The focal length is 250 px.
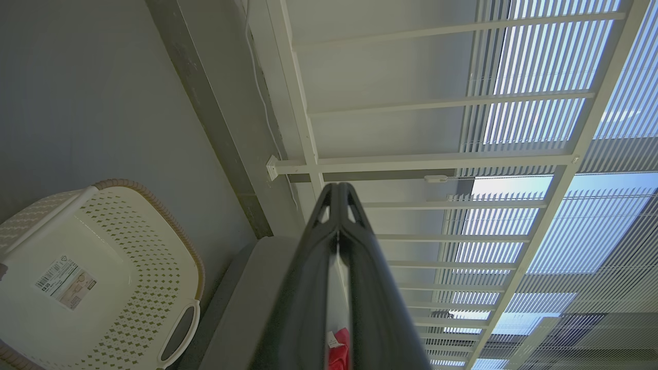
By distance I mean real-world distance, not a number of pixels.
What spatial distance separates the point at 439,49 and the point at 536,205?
0.681 m

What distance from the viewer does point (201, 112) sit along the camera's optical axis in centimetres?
65.5

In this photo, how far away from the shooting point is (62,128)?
0.370 m

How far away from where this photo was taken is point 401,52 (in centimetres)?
84.4

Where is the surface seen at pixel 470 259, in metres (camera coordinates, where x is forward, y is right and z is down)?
(1.179, 0.669, 0.394)

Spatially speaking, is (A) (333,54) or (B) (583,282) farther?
(B) (583,282)

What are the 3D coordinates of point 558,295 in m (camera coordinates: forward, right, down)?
(1.311, 1.254, 0.649)

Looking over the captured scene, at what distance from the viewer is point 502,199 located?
1.003m

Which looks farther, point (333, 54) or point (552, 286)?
point (552, 286)

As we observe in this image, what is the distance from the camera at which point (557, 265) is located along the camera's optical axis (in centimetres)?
118.4

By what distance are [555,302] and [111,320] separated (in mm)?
1954

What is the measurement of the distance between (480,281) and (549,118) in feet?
2.842

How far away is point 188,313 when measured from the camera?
1.441 ft

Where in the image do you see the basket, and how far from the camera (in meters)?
(97, 272), 0.409 meters

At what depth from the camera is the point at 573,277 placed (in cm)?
121.4

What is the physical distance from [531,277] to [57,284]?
1752mm

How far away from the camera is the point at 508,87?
737mm
